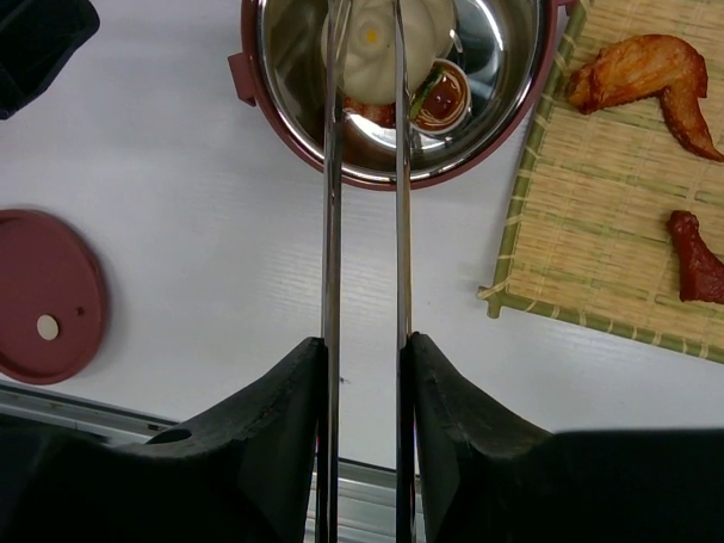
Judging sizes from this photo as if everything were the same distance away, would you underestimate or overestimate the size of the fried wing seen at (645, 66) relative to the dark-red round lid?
Overestimate
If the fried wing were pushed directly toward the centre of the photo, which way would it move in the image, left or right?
Left
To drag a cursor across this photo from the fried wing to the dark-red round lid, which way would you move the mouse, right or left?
Left
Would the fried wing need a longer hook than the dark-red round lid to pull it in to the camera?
No
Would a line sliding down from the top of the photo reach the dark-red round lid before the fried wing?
No
